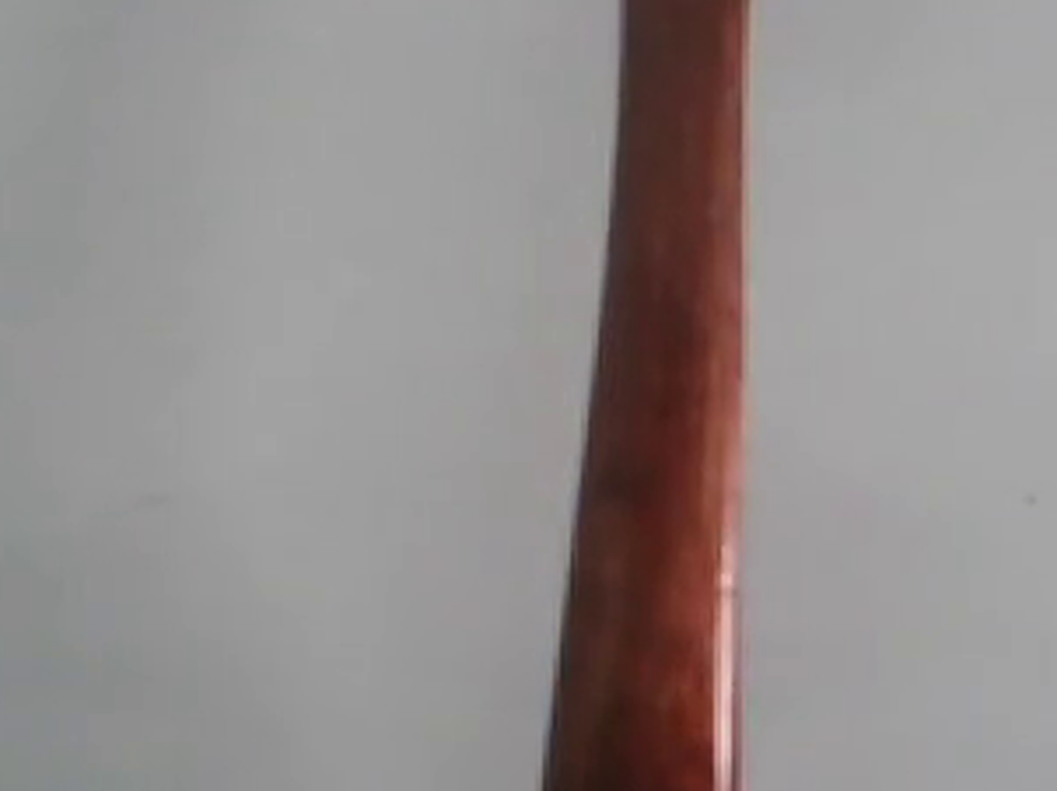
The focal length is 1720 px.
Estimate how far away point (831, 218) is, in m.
0.14
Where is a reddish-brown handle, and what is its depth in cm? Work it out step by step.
Location: (642, 764)
Endpoints: (579, 517), (736, 525)
Size in pixels = √((736 − 579)² + (525 − 517)²) = 157 px
True size ≈ 1.0 cm
Distance = focal length × true size / size in pixels = 1720 × 1.0 / 157 = 11.0 cm
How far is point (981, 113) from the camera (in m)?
0.14
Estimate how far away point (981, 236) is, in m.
0.14
